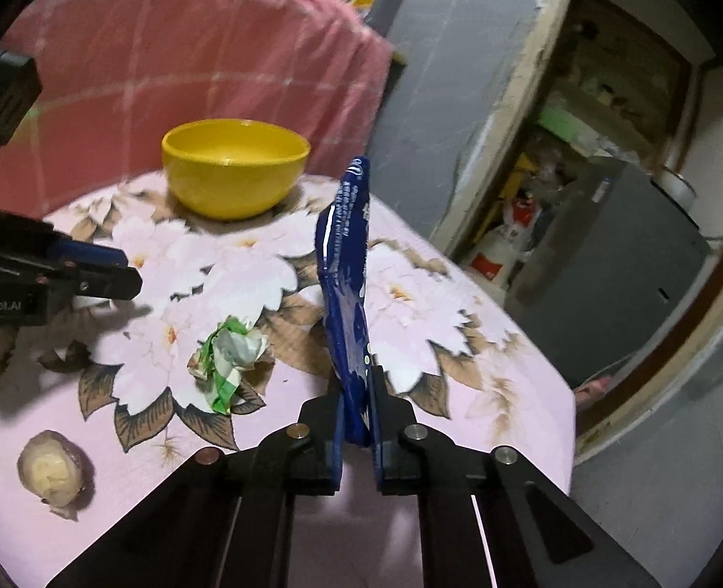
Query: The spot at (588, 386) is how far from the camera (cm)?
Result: About 81cm.
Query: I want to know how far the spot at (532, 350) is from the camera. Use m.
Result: About 0.22m.
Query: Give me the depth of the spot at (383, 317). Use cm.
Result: About 18cm.
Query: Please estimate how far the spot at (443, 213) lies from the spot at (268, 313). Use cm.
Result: About 52cm.
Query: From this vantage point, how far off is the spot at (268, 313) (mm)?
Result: About 173mm.
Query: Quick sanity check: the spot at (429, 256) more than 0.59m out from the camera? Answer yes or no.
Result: No.
